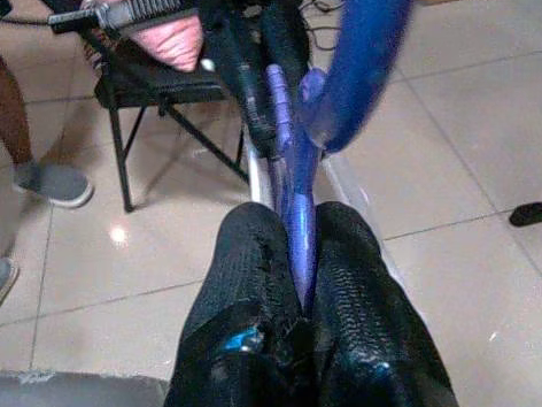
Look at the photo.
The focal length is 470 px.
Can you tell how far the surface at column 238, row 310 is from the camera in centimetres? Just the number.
6.2
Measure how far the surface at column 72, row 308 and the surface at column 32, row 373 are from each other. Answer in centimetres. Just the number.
80.4
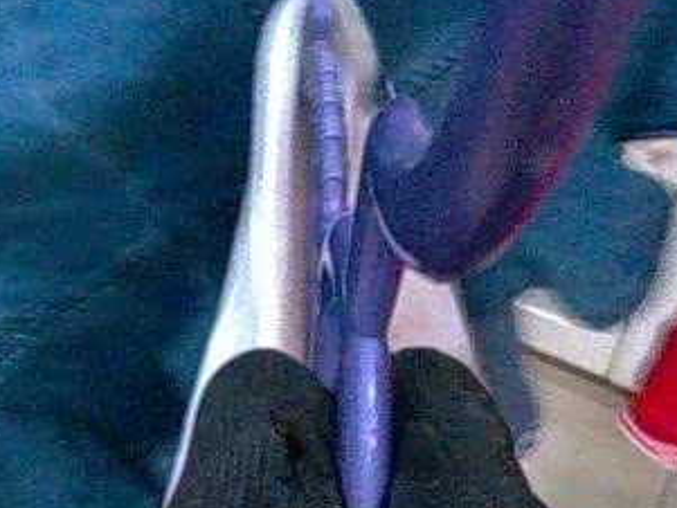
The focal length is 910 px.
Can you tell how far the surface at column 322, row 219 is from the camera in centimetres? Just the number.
12.0
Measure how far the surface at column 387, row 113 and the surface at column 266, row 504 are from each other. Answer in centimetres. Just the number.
3.0
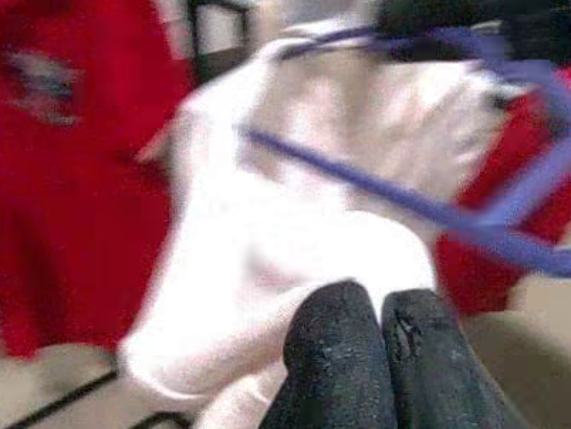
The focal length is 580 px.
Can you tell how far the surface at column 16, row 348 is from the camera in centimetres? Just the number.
84.6
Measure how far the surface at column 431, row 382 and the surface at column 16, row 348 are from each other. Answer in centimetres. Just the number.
89.8
